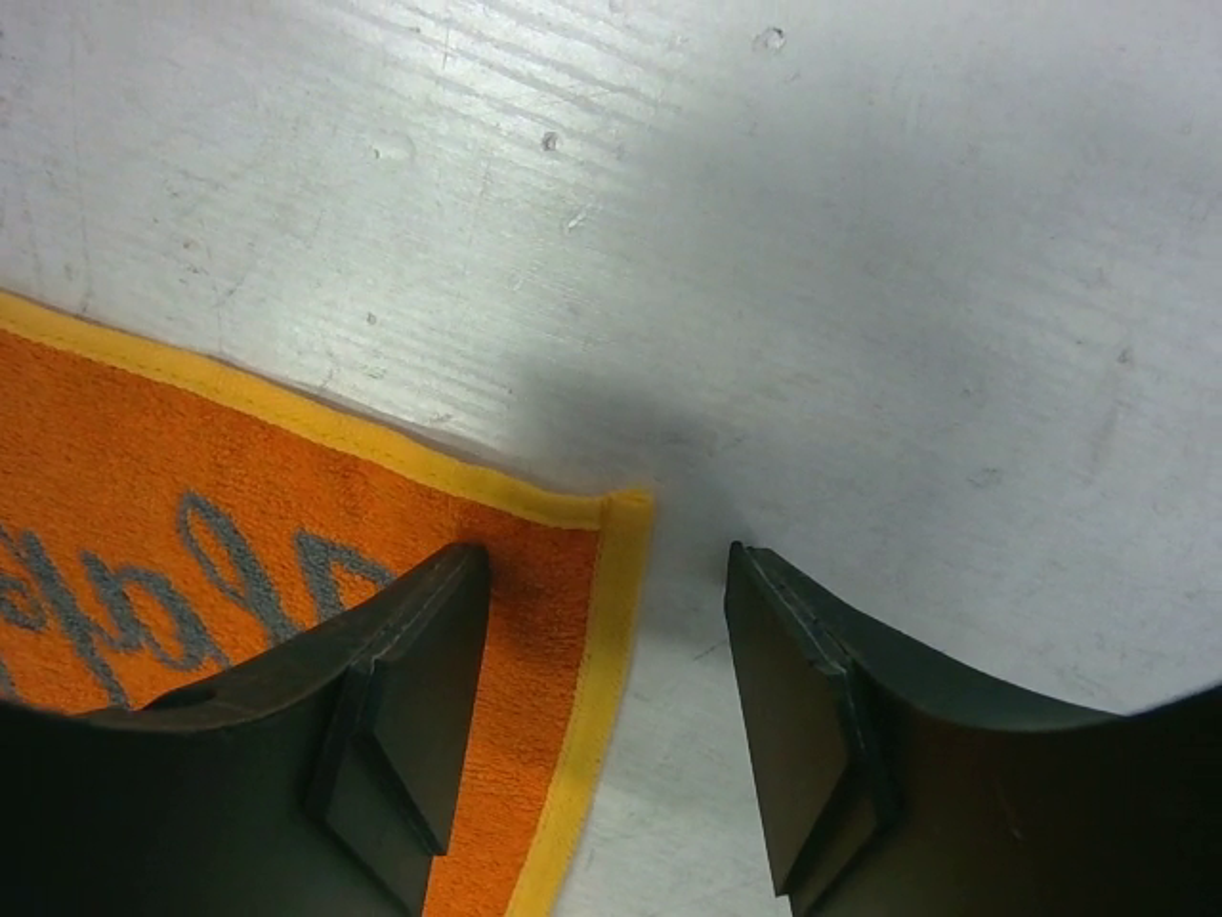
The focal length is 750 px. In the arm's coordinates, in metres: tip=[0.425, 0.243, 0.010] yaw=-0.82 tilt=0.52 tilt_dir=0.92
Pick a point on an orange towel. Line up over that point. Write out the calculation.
Orange towel: pixel (193, 511)
Where the gripper would land: (593, 545)
Error right in the picture ≈ -0.086 m
Error up in the picture ≈ 0.003 m
Picture right, in the arm's axes = (cos(yaw), sin(yaw)) = (cos(-0.82), sin(-0.82)) = (0.682, -0.731)
Picture up, in the arm's axes = (-sin(yaw), cos(yaw)) = (0.731, 0.682)
Move = error right × picture right + error up × picture up = -0.086 × (0.682, -0.731) + 0.003 × (0.731, 0.682) = (-0.056, 0.065) m
Goal = tip + move = (0.425, 0.243) + (-0.056, 0.065) = (0.369, 0.308) m
Length of the move = √((-0.056)² + 0.065²) = 0.086 m
Lined up before moving (within 0.02 m)? 0.086 ≥ 0.02, so no
